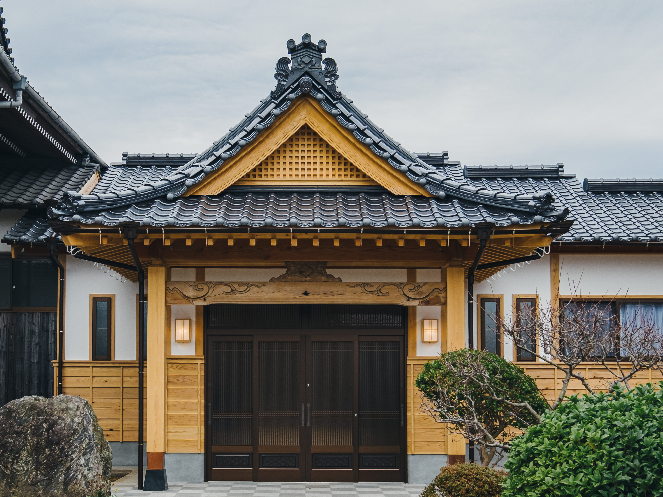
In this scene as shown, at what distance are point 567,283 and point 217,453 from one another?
7385 millimetres

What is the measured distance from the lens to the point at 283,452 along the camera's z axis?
12.3 m

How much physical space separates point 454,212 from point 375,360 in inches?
105

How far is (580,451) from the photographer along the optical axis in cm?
646

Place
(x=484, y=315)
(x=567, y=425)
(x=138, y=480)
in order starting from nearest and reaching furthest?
(x=567, y=425), (x=138, y=480), (x=484, y=315)

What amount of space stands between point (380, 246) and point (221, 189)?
2581 millimetres

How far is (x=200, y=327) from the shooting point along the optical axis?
12.4 metres

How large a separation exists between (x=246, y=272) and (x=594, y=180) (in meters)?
8.96

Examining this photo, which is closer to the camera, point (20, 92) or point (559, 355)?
point (559, 355)

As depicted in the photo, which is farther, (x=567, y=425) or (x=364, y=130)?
(x=364, y=130)

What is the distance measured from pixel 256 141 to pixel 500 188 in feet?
22.6

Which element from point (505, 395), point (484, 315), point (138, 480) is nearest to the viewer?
point (505, 395)

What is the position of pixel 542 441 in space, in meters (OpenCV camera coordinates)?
(1.81, 1.67, 6.91)

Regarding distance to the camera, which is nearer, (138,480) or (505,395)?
(505,395)

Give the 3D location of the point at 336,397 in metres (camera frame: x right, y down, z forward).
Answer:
(0.08, 2.32, 12.39)

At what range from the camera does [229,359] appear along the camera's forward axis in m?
12.4

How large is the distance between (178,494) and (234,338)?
98.4 inches

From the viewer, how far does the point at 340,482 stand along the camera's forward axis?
482 inches

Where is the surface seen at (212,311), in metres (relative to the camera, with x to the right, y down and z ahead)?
(-1.88, 1.00, 12.51)

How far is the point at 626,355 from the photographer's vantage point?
1452cm

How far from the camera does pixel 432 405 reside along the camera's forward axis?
35.2 ft

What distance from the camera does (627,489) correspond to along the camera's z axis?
6.21m

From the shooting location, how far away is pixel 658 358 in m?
10.9
